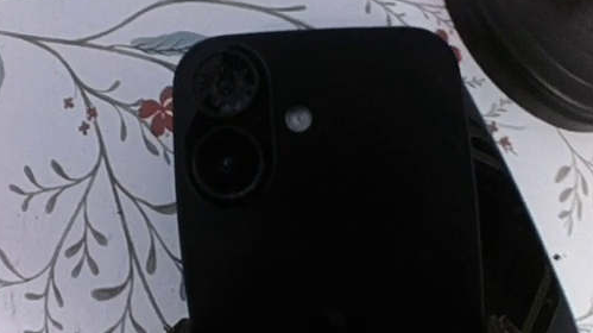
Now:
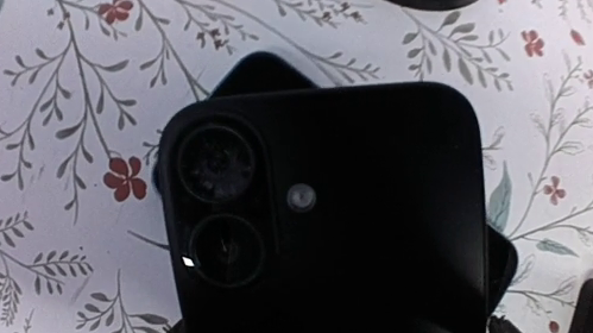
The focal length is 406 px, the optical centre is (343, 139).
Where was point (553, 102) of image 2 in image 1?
out of view
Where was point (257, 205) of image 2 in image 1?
moved
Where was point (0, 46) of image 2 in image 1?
[3, 147]
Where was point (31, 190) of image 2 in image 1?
out of view
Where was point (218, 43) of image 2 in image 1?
hidden
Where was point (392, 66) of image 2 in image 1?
[543, 214]
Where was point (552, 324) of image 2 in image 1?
out of view
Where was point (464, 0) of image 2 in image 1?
out of view
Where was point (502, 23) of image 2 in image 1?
out of view
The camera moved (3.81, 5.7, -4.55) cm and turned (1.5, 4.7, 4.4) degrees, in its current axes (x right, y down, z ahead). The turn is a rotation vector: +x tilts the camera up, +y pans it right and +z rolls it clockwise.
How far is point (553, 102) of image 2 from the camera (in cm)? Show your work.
In image 1: out of view, so can't triangulate
Depth ≈ 19.4 cm
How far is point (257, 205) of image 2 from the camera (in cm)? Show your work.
In image 1: it moved, so can't triangulate
Depth ≈ 8.1 cm
